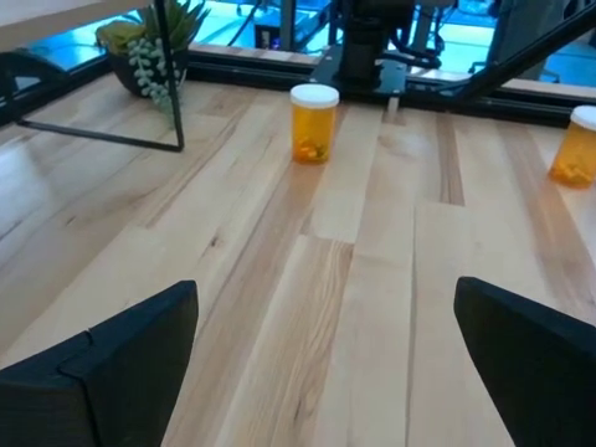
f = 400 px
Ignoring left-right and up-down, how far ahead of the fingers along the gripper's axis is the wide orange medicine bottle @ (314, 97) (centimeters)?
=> Around 28.9 centimeters
